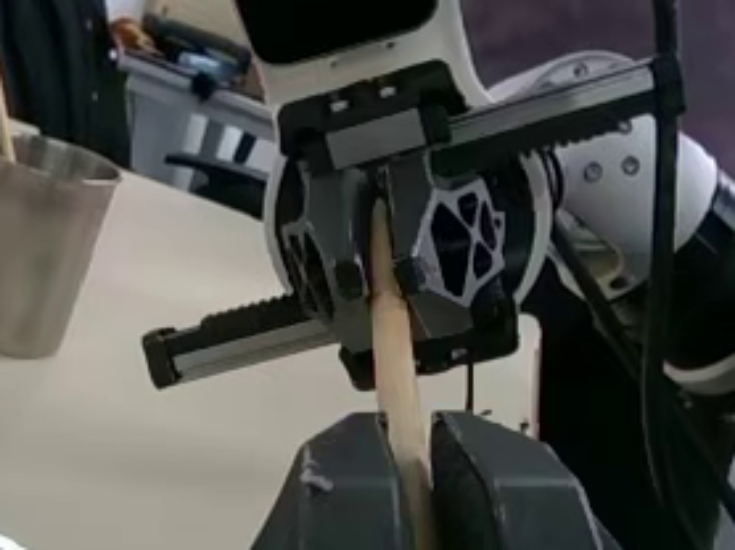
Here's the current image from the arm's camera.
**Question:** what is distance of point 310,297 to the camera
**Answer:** About 21.1 centimeters.

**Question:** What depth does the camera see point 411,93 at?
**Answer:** About 21.8 centimeters.

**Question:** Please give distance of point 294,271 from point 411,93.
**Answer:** About 4.4 centimeters.

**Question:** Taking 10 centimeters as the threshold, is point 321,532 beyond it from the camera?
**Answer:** No.

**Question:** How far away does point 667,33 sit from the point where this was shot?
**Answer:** About 22.3 centimeters.

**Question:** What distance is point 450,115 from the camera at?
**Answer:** About 21.5 centimeters.

